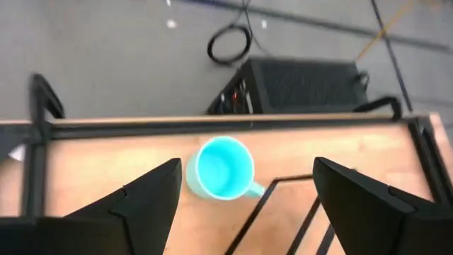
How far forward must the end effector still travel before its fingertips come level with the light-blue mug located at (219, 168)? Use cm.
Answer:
Approx. 25.2 cm.
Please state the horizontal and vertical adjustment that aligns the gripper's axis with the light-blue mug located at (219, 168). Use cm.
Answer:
Left by 2.6 cm, down by 14.3 cm.
